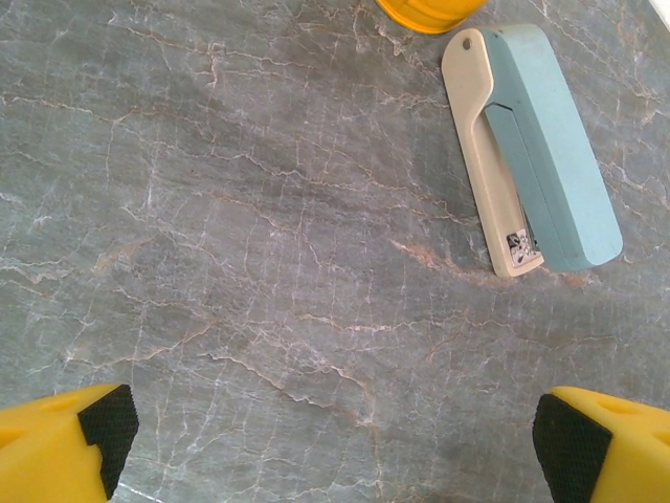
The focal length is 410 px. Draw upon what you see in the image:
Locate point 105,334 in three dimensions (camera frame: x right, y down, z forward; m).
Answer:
(-0.099, 0.036, 0.181)

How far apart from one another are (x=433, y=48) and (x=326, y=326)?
0.182 metres

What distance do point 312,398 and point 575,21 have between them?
0.332 meters

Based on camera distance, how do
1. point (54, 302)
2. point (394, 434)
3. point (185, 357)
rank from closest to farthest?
point (54, 302) < point (185, 357) < point (394, 434)

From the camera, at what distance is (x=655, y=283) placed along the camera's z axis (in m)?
0.347

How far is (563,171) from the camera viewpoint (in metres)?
0.214

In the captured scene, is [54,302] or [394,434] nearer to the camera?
[54,302]

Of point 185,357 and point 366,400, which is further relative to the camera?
point 366,400

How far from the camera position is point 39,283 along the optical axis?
0.171 m

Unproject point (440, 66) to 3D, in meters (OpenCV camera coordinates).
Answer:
(0.069, -0.116, 0.256)

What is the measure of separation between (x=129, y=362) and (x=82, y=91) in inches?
4.75

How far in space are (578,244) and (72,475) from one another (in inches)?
9.08

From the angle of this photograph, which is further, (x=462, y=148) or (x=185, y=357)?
(x=462, y=148)

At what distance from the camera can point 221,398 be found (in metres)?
0.201

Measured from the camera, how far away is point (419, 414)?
0.248m

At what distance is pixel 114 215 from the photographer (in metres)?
0.182

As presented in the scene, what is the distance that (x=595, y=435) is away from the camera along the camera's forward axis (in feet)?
0.229

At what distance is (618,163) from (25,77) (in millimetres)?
392

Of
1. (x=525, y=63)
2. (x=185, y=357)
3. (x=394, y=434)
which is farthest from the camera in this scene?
(x=394, y=434)

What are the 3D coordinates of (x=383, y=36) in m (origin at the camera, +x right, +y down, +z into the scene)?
(0.031, -0.127, 0.240)

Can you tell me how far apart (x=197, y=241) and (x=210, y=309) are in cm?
3.3

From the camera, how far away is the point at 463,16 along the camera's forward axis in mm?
237

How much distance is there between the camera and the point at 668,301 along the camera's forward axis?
1.162 ft
